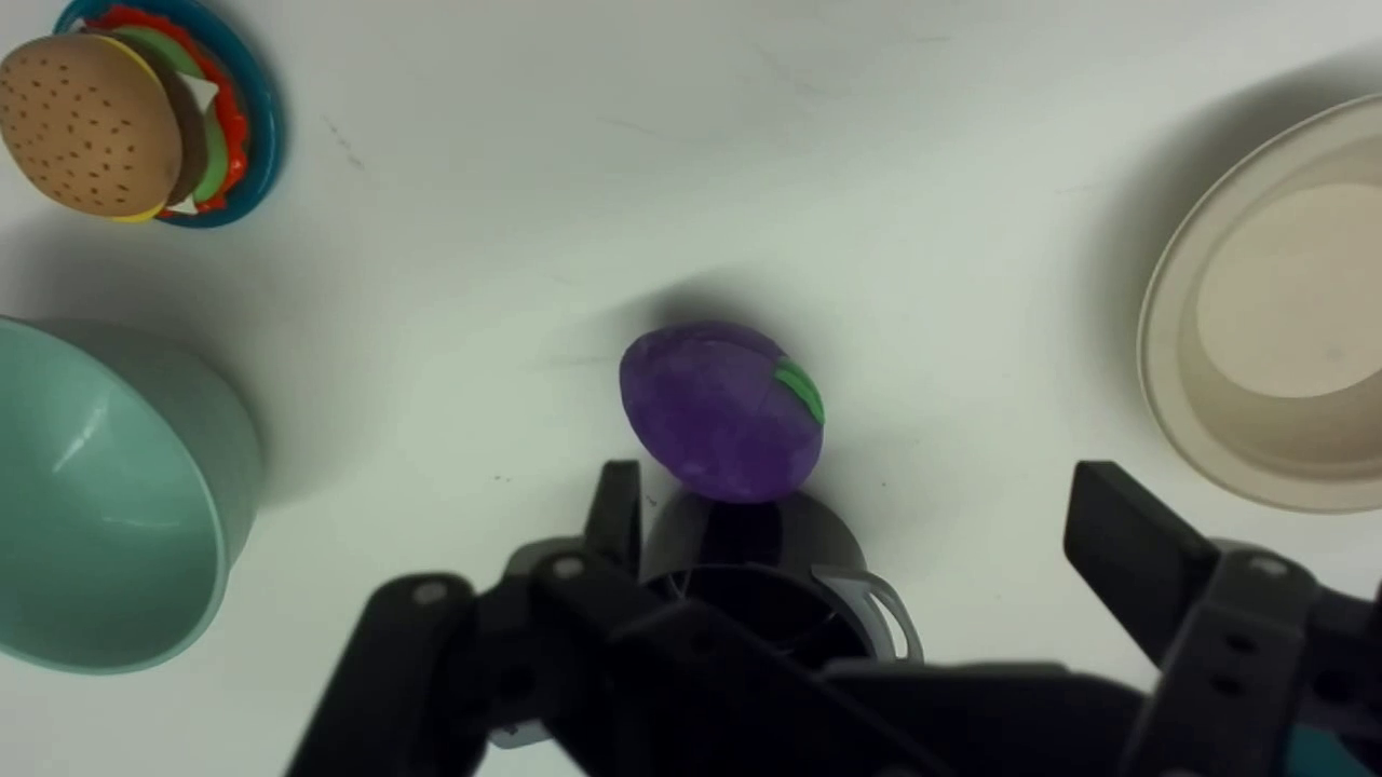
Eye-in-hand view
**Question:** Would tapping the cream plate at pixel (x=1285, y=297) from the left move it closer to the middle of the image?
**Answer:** no

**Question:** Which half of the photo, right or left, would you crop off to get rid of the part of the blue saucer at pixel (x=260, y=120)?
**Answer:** left

